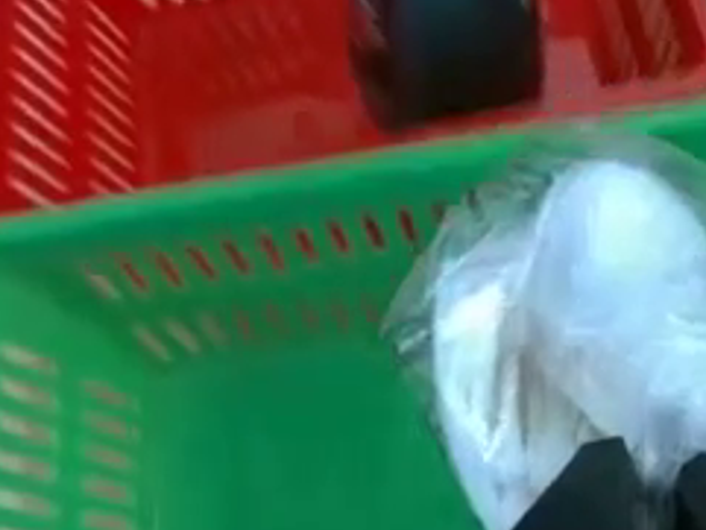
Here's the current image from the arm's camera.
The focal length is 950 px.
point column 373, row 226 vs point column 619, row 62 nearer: point column 373, row 226
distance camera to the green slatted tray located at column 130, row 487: 8.6 in
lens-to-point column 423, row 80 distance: 7.8 in
